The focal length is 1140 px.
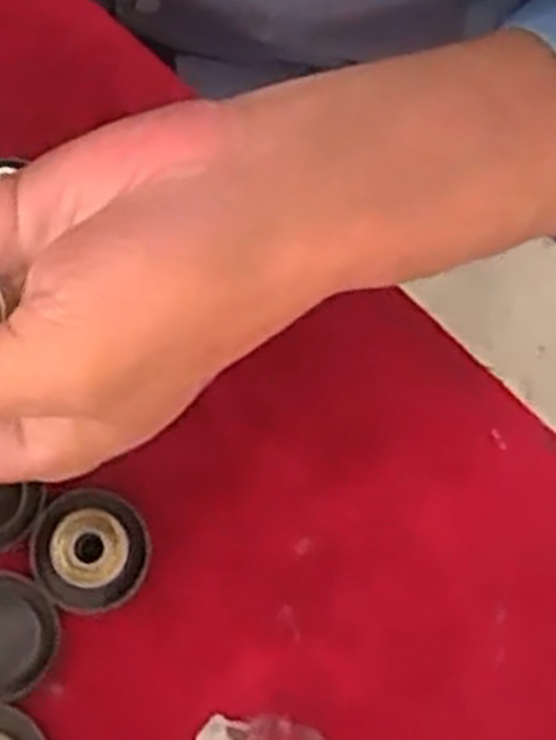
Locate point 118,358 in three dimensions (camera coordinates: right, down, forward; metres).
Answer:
(-0.035, -0.002, 0.248)

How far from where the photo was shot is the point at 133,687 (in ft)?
1.08

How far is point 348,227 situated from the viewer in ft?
0.89

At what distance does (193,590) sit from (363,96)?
14.8cm

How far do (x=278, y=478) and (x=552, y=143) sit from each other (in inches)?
4.93

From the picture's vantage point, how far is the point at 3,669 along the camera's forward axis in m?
0.32

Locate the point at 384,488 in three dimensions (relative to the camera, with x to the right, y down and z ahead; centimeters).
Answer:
(3.1, 3.5, 35.5)

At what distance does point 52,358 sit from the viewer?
0.25m

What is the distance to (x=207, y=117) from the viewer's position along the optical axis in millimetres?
274

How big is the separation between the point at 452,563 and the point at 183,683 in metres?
0.09

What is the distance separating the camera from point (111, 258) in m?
0.25

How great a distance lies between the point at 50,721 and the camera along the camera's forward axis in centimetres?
32.6

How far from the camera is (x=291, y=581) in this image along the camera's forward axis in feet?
1.12

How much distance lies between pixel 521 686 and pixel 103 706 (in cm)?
11.8

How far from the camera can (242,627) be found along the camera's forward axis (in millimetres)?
336

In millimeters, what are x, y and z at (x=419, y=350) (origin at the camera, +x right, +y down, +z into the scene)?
(43, -7, 363)
